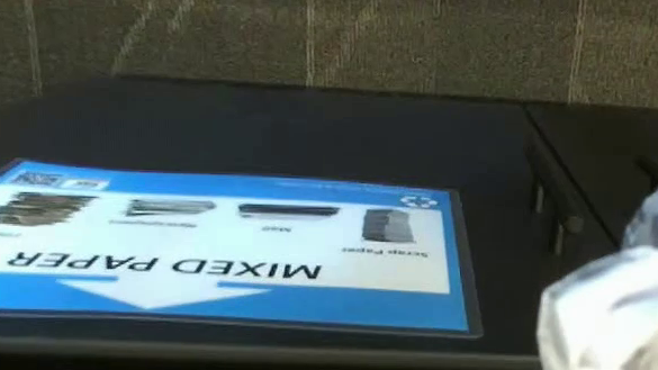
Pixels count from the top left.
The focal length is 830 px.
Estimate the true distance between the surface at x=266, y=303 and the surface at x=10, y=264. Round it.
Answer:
13 cm
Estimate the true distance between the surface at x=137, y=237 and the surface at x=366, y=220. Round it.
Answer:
12 cm
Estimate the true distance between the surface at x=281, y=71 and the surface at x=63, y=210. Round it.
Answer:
53 cm
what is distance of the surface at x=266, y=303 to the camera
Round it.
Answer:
38 cm
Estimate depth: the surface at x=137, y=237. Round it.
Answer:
46 cm
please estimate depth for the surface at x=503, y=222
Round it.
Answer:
50 cm
